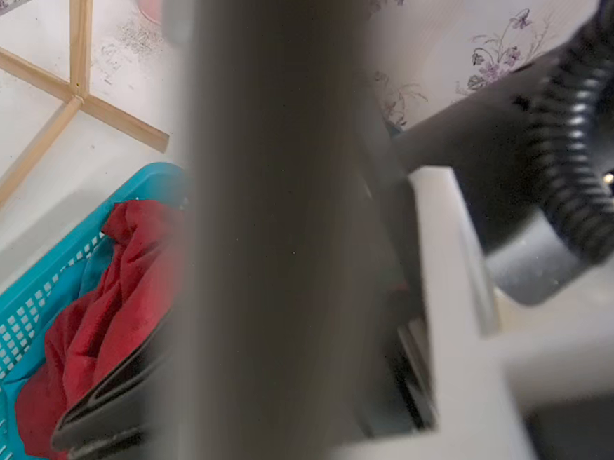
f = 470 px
Which has the lower depth value, the surface at [137, 300] or the surface at [197, 3]?
The surface at [197, 3].
How much further from the lens than the surface at [438, 379] is the surface at [496, 148]?
~74 millimeters.
Estimate the camera's range to the surface at [577, 153].
~126 millimeters.
From where this photo was taken, how far away is the surface at [40, 415]?
~339 millimeters.
What distance is the surface at [202, 99] from the camera at?
~89 millimeters.
